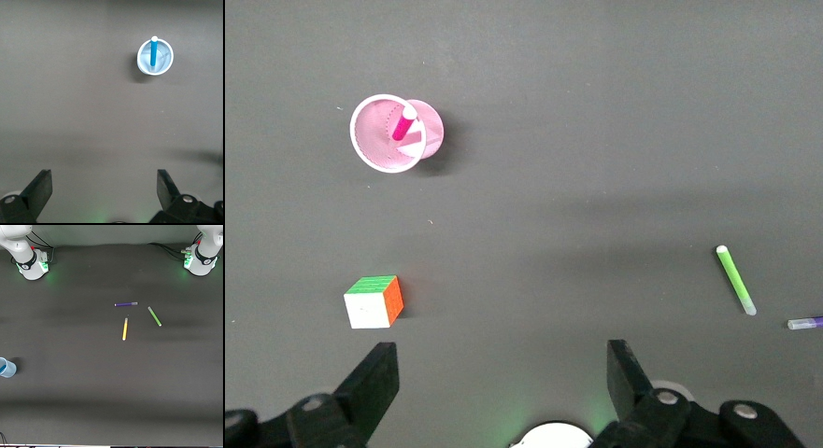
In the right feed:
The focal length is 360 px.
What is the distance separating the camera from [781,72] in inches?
18.52

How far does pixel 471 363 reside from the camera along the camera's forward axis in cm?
63.4

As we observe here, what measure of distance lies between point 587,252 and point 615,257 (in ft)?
0.146

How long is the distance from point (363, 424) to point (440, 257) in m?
0.460

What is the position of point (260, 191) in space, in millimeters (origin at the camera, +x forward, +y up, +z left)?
(549, 57, 409)

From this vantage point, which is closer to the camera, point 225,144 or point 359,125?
point 359,125

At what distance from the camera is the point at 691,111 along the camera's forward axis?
19.28 inches

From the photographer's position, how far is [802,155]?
50.2 centimetres

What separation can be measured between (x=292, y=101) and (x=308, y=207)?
15.4 centimetres

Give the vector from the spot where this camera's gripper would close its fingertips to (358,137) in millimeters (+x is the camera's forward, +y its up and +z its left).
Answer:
(272, 173, 193)

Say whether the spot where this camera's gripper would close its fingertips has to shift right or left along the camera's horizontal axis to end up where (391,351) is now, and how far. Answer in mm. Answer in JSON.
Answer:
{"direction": "left", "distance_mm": 44}

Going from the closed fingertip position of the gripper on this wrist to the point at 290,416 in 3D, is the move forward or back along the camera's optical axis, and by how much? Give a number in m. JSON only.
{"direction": "back", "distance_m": 0.064}

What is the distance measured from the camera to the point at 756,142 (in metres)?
0.499

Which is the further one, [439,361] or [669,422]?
[439,361]

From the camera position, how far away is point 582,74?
1.578ft

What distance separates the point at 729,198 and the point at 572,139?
24.5cm

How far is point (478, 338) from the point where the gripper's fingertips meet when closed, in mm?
475

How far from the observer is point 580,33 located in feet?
1.527

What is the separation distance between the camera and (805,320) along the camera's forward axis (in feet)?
1.896

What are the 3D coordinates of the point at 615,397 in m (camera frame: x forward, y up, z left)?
(0.139, -0.066, -0.034)

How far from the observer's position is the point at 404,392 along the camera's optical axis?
660mm

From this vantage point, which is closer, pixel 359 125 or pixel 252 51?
pixel 359 125

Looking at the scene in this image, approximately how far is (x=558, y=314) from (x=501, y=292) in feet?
0.330

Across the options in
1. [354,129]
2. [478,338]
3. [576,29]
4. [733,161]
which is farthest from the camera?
[478,338]

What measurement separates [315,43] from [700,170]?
0.559 meters

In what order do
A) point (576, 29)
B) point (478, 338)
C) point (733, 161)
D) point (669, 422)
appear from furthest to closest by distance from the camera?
point (478, 338) > point (733, 161) > point (576, 29) > point (669, 422)

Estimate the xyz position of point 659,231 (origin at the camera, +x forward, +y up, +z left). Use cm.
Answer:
(54.5, -0.6, -20.1)
